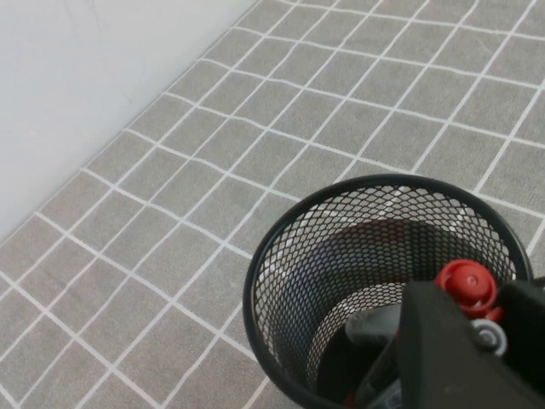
Guess how far pixel [367, 141] is from the lens.
(A) 141.4 cm (B) 16.9 cm (C) 34.3 cm (D) 69.7 cm
C

Guess how far pixel [406, 254] is from the lens.
(A) 46.8 cm (B) 100.7 cm (C) 216.4 cm (D) 21.8 cm
D

Guess how far pixel [439, 123] is from the lens.
(A) 16.8 cm (B) 33.4 cm
B

